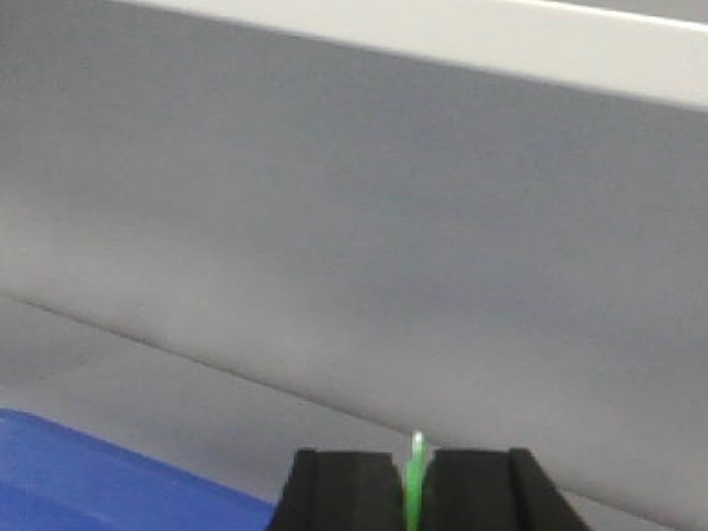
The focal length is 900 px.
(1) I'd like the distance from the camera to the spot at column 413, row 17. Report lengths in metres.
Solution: 0.224
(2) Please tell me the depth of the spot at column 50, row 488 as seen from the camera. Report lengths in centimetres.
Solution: 47.4
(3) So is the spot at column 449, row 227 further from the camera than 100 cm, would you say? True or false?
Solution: False.
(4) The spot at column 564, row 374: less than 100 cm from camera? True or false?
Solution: True.
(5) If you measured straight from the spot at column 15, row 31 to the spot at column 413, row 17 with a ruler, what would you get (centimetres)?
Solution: 60.4
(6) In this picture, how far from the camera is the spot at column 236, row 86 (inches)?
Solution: 25.9
